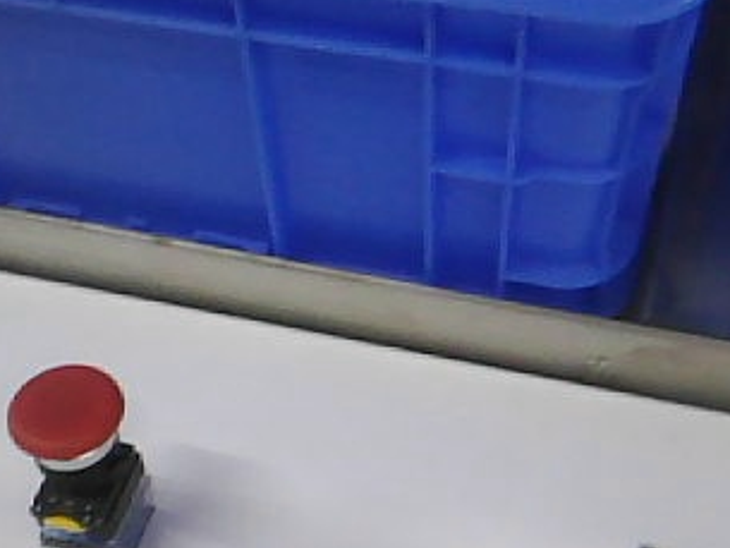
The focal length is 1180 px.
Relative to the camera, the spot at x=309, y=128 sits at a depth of 43 centimetres.
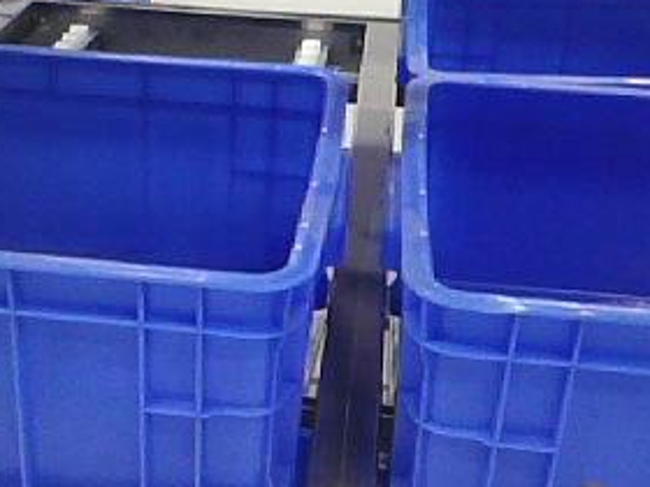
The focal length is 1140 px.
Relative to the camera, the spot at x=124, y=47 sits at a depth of 145 centimetres.
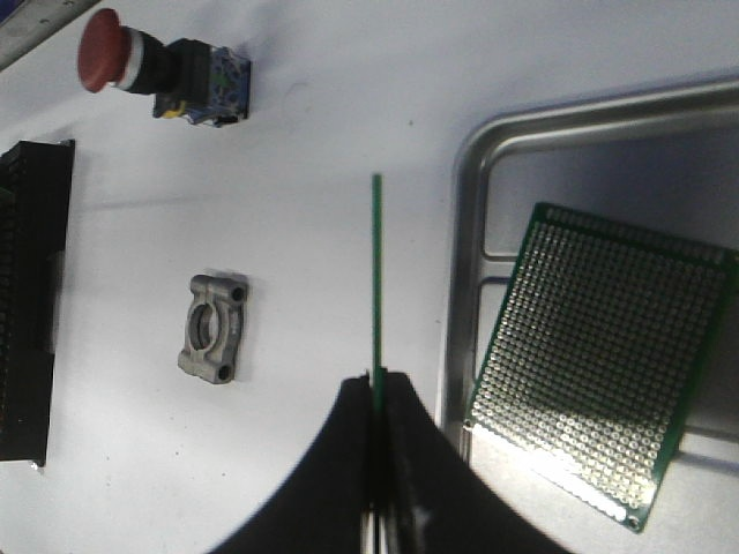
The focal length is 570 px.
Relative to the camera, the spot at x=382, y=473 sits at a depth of 10 centimetres.
